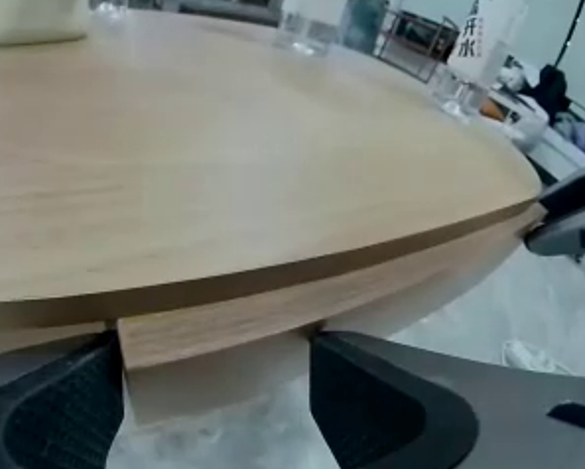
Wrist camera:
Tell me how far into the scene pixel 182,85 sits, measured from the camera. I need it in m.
Around 0.158 m.
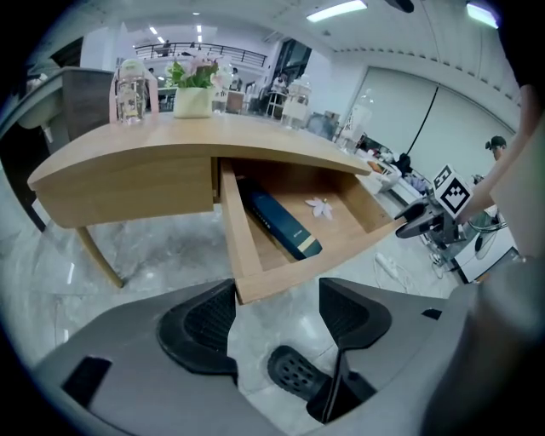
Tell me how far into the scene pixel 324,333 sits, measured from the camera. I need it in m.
Around 0.356 m.
